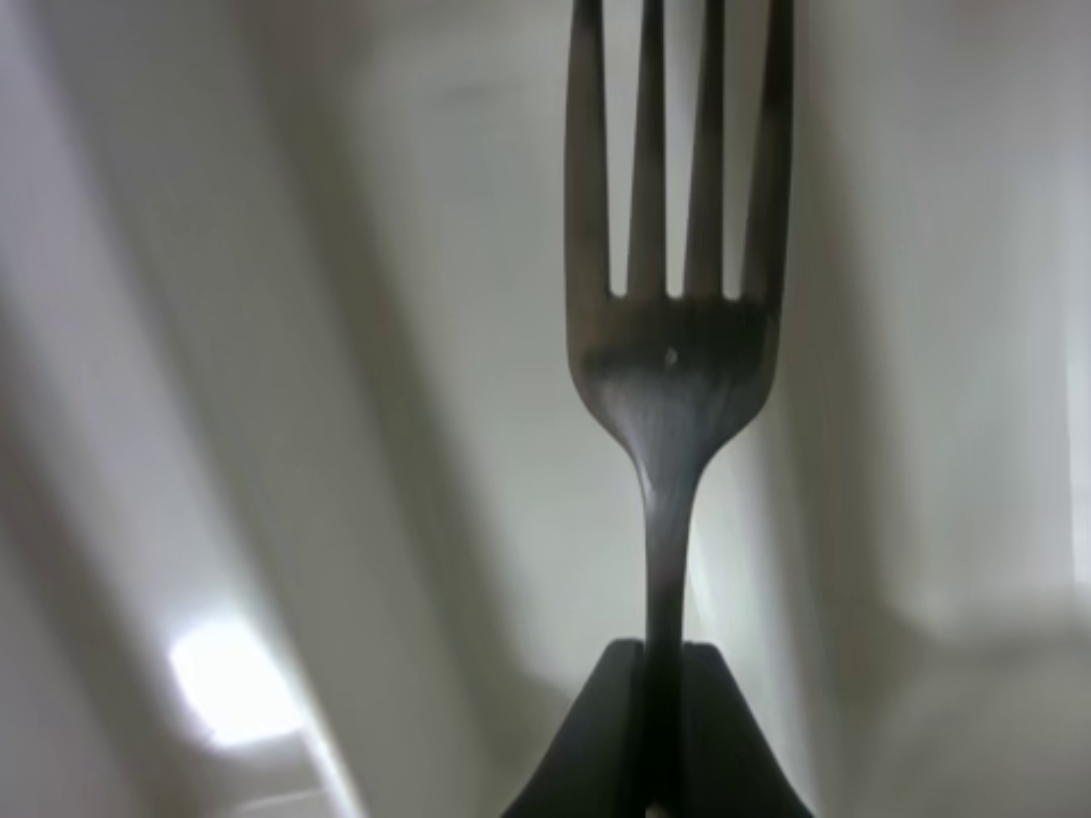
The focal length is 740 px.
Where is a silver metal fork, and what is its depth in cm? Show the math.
Location: (671, 355)
Edges: (583, 399), (763, 402)
Size in the image = √((763 − 583)² + (402 − 399)²) = 180 px
Actual size ≈ 2.1 cm
Depth = focal length × actual size ÷ size in the image = 740 × 2.1 ÷ 180 = 8.6 cm
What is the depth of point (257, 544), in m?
0.159
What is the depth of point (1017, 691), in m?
0.201
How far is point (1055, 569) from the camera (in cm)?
20.8
